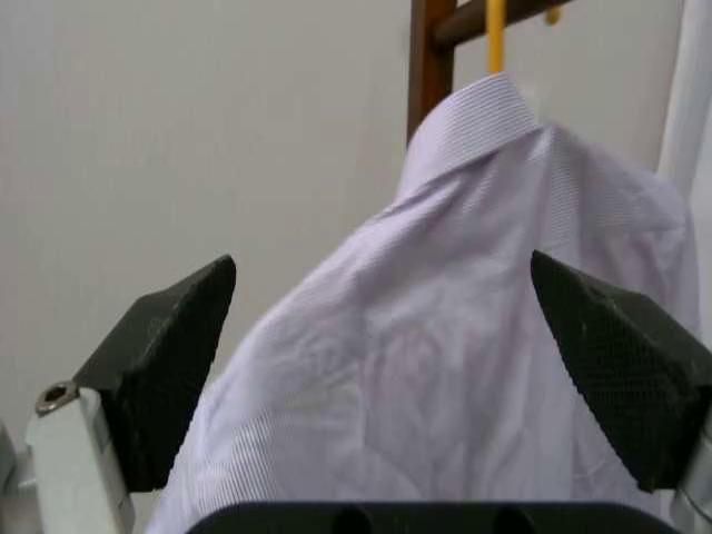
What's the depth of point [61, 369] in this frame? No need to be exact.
It's roughly 21 in from the lens.
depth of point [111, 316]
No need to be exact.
About 21 in.
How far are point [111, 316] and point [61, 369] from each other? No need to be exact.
I'd say 4 in.
